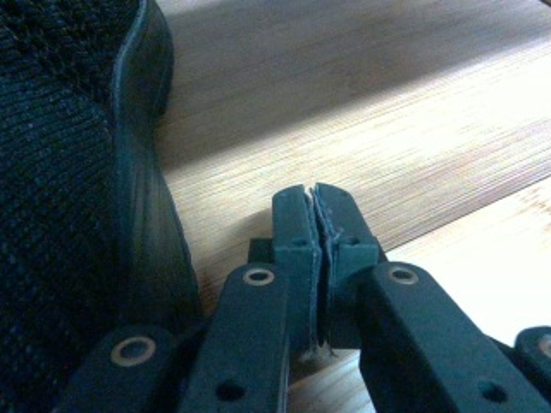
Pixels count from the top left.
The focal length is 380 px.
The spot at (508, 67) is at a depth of 0.153 m.
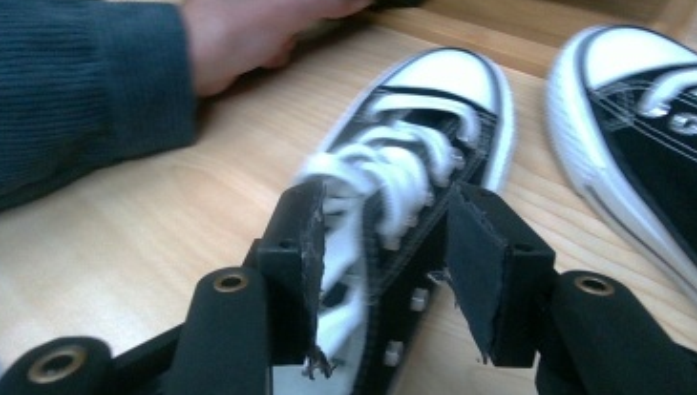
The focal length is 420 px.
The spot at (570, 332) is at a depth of 0.062 m.
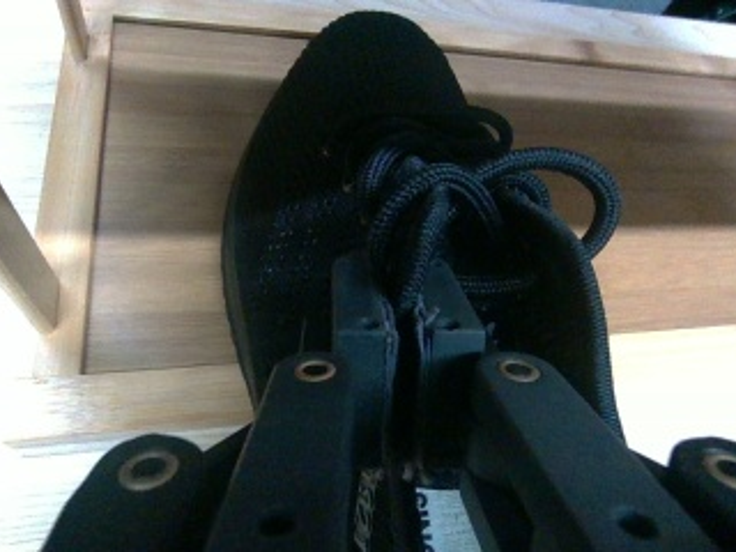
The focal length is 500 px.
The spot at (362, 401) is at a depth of 0.081 m.
